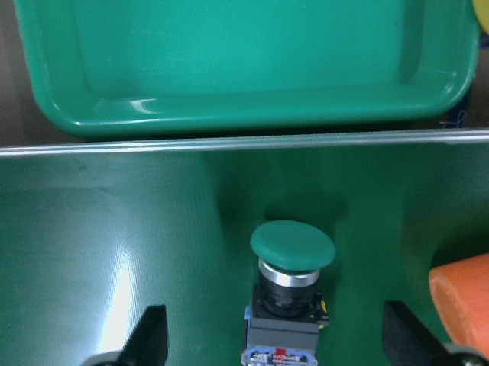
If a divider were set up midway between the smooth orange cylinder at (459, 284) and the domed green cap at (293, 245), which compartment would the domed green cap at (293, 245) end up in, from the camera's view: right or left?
left
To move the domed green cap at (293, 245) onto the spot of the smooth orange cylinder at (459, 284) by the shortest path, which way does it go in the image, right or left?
right
